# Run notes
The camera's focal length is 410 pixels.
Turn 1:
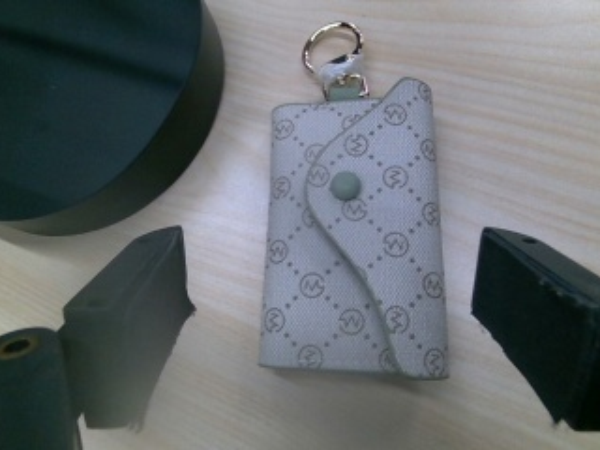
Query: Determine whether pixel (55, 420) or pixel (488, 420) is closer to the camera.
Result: pixel (55, 420)
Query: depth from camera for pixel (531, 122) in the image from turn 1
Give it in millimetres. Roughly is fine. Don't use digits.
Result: one hundred sixty-six millimetres
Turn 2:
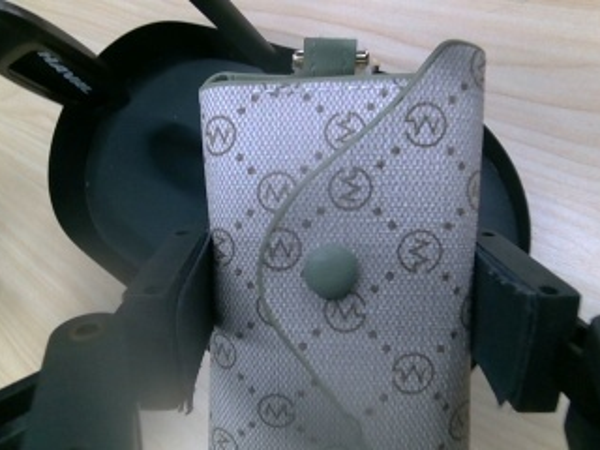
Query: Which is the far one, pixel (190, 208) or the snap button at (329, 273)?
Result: pixel (190, 208)
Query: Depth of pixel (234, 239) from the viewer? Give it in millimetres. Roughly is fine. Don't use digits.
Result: eighty-three millimetres
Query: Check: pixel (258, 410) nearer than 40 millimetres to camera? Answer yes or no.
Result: no
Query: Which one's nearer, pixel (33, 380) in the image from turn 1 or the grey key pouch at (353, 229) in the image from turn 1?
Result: pixel (33, 380) in the image from turn 1
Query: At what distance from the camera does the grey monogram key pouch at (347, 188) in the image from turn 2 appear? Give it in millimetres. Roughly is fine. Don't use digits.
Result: seventy-eight millimetres
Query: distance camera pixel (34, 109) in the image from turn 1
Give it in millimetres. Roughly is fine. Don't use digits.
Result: two hundred four millimetres
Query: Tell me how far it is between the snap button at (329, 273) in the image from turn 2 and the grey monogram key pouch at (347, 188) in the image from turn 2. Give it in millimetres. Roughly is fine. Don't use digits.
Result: sixteen millimetres
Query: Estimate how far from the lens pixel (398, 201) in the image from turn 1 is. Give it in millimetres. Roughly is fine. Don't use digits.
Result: one hundred forty-one millimetres
